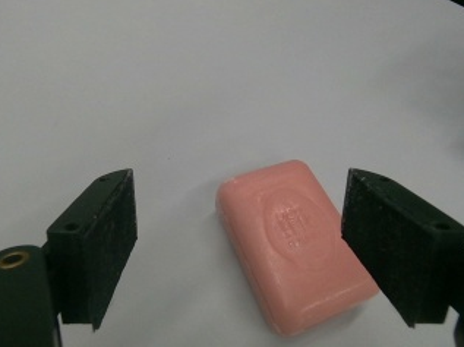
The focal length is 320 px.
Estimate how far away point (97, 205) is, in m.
0.08
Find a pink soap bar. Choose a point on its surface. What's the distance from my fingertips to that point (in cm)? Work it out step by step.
Where the fingertips would meet: pixel (233, 192), depth: about 11.4 cm
Pink soap bar: pixel (311, 280), depth: about 13.6 cm
Ahead = object depth - fingertip depth = 13.6 - 11.4 = 2.2 cm
Right of the fingertips: about 3.5 cm
Down from the fingertips: about 3.9 cm
Total distance = sqrt(ahead^2 + right^2 + down^2) = sqrt(2.2^2 + 3.5^2 + 3.9^2) = 5.7 cm
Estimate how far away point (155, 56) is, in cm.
25.6
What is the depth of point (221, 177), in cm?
19.5
